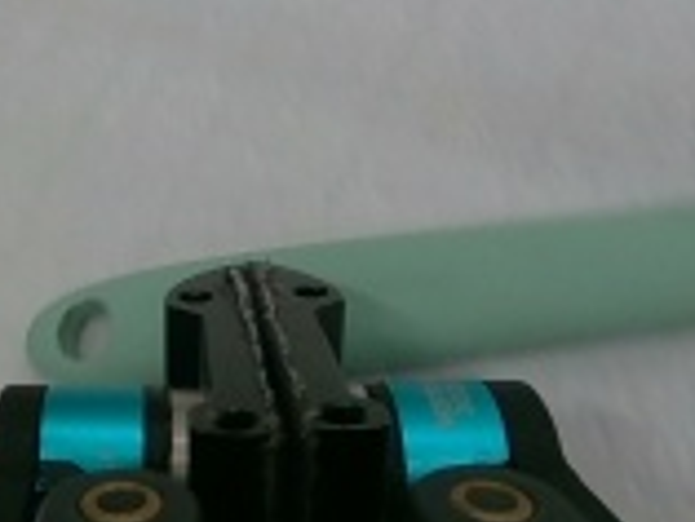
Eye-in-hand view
(1) How much distance separates the camera from the mint-green spatula at (x=621, y=263)?
Solution: 10.5cm.
(2) Say whether the spot at pixel (x=196, y=55) sits closer to the lens than the spot at pixel (x=568, y=404) does. Answer yes or no.
Solution: No.
(3) How far does the spot at pixel (x=559, y=210) lie from the point of view of this shot?
Solution: 10.9cm.
(4) Estimate the distance between the camera and the spot at pixel (x=462, y=174).
Solution: 11.3cm.
(5) How far is the spot at pixel (x=613, y=493) from me, looking through this camera?
Solution: 9.6cm.
(6) need distance the mint-green spatula at (x=621, y=263) to the spot at pixel (x=183, y=205)
Solution: 5.1cm.
(7) Camera-to-spot at pixel (x=183, y=205) range?
Solution: 12.0cm.
